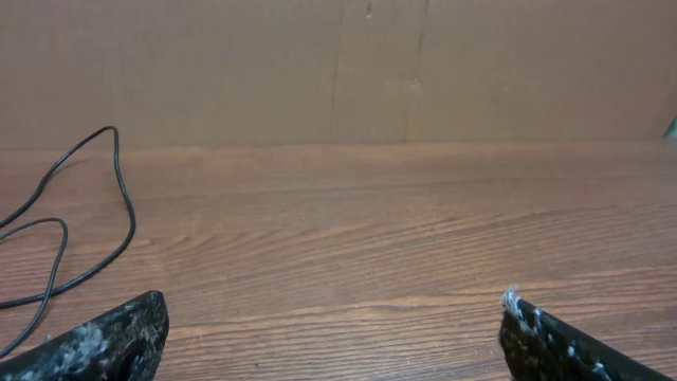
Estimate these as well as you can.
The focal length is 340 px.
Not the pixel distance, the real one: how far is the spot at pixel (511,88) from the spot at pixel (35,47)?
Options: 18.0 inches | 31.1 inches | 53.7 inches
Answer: 31.1 inches
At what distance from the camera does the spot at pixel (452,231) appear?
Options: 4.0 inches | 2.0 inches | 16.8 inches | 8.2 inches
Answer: 16.8 inches
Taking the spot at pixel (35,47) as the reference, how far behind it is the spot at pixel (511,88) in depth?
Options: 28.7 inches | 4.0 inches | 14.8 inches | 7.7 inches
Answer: 7.7 inches
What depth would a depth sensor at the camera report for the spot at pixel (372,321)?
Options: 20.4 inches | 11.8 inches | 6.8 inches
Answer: 11.8 inches
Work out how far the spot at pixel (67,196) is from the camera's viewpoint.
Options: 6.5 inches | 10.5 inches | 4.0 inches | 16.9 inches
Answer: 16.9 inches
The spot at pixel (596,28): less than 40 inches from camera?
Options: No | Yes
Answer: Yes
